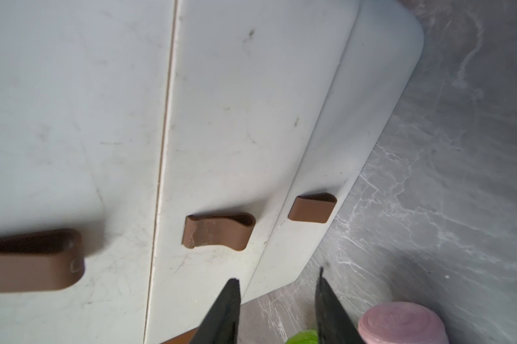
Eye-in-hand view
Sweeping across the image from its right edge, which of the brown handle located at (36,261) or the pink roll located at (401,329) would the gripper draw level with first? The pink roll
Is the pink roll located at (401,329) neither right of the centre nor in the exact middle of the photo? No
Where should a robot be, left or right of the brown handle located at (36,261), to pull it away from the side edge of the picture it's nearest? Right
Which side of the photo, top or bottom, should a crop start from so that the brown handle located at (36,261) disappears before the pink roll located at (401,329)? Top
